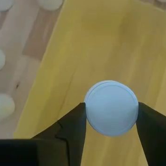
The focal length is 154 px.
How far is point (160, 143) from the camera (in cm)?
7.1
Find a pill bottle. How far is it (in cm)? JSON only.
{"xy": [111, 108], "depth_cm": 10.1}
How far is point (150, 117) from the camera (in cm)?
8.1
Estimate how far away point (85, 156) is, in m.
0.237
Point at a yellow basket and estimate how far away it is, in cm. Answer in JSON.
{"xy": [133, 53], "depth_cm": 25.4}
